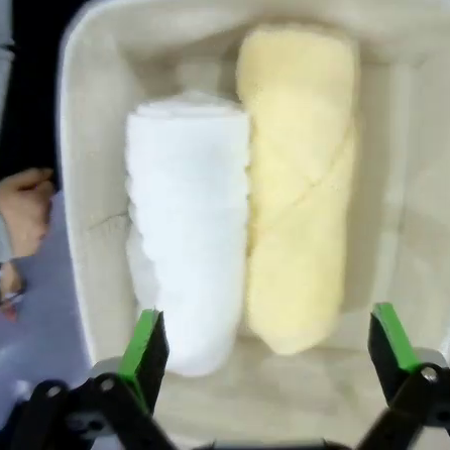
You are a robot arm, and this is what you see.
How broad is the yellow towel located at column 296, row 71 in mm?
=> Approx. 66 millimetres.
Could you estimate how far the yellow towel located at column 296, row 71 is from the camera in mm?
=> Approx. 211 millimetres.
